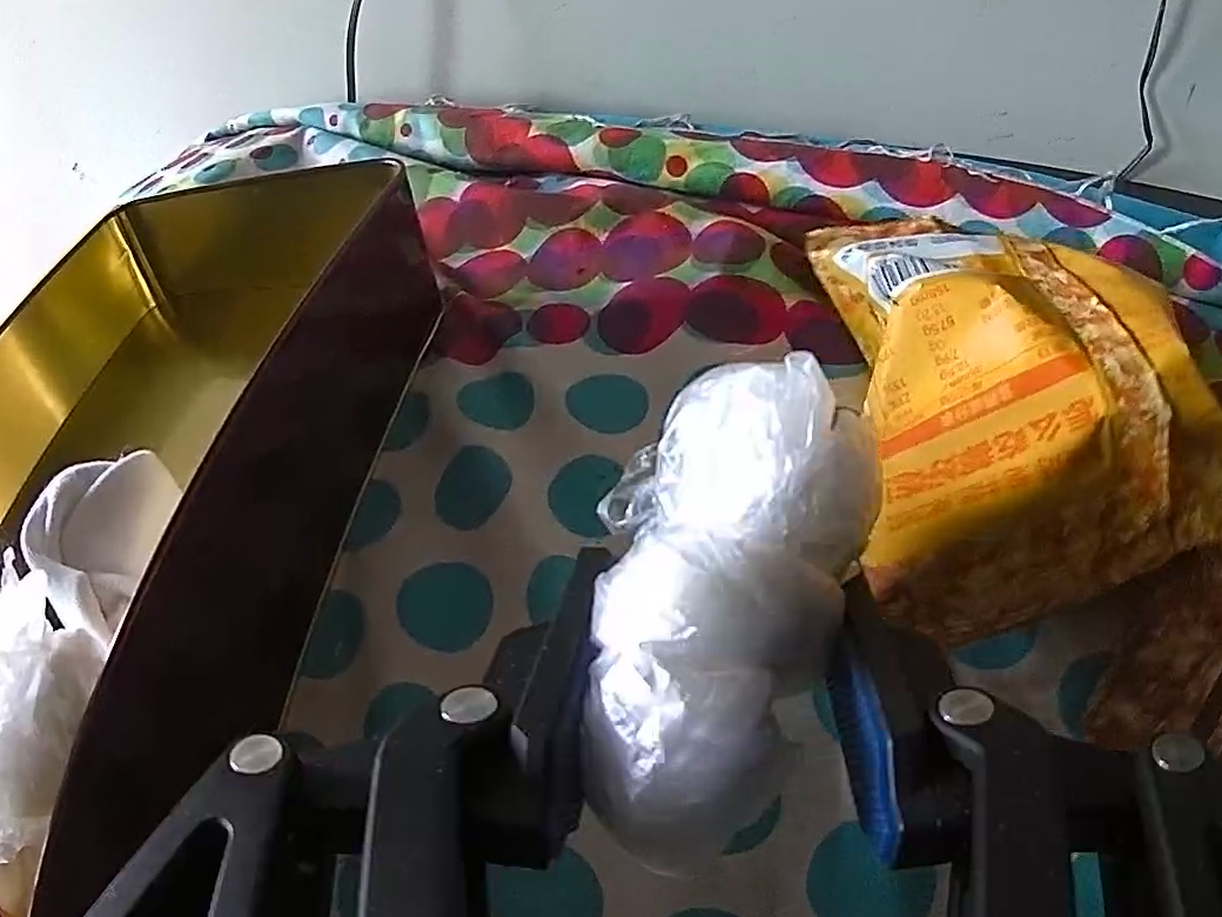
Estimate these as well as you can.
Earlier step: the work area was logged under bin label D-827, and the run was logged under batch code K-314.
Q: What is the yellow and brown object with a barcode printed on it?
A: a snack bag
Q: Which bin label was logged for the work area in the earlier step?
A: D-827
Q: closest to cam between the open gold tin @ x=175, y=292 and the yellow snack bag @ x=1009, y=423?
A: the yellow snack bag
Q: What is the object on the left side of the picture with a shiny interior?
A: It is an open box or tin with a gold-coloured inside and a dark outside.
Q: gripper aperture needed for the crumpled white plastic bag @ x=727, y=564?
A: around 1.2 in
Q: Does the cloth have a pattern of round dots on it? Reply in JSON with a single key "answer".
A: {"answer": "yes"}
